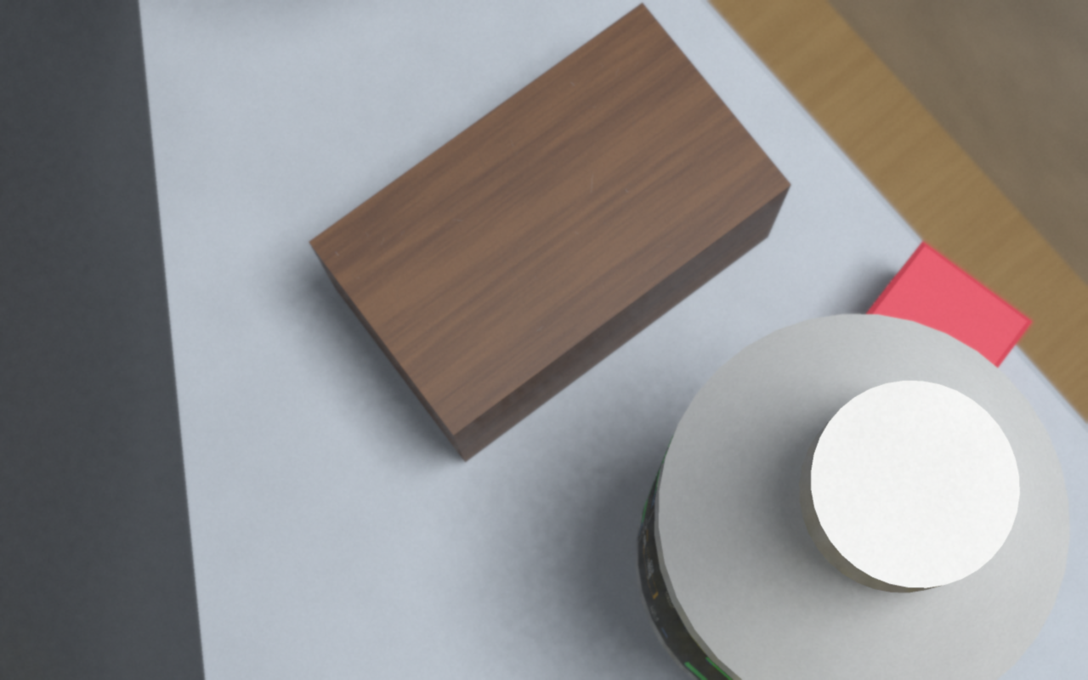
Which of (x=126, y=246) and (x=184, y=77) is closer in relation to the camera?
(x=126, y=246)

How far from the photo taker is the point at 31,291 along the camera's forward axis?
286mm

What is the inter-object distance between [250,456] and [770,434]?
0.518ft

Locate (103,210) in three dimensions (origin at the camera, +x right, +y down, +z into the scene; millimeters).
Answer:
(-89, -26, 347)

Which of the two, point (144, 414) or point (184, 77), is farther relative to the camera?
point (184, 77)

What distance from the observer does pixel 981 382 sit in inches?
11.20

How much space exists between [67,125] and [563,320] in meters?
0.106

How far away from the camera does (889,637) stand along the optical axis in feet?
0.876

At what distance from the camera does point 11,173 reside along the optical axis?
284 millimetres

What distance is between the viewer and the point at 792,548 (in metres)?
0.265

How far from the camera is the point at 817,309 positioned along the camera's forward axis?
1.303 feet

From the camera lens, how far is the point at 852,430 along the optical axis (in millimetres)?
248

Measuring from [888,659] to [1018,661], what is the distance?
0.403 ft

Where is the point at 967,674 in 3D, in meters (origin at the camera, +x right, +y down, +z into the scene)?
(0.069, 0.054, 0.278)

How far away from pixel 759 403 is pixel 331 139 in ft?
0.538

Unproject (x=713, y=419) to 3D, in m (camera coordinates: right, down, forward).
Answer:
(0.028, 0.013, 0.286)

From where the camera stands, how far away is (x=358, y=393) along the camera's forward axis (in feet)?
1.294

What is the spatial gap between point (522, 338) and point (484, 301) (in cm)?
1.1

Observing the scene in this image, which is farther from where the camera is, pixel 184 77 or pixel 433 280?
pixel 184 77

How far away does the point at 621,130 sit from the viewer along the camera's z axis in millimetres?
362

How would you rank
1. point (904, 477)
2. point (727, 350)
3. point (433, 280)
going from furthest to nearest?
point (727, 350) > point (433, 280) > point (904, 477)

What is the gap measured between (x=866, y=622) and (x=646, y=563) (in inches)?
3.12

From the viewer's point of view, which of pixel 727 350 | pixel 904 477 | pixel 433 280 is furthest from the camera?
pixel 727 350
